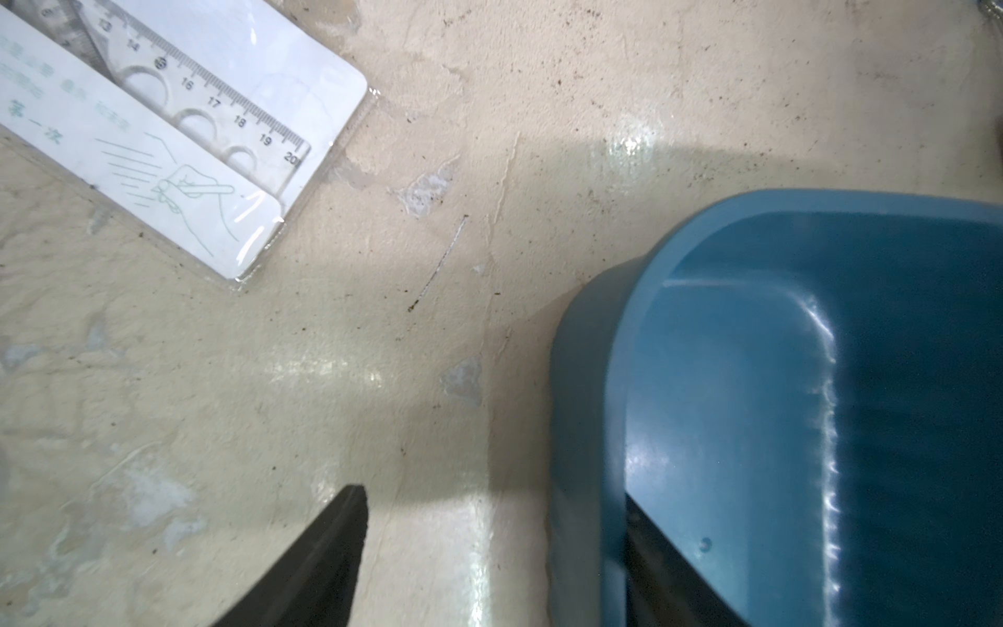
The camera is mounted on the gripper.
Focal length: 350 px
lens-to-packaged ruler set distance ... 0.112 m
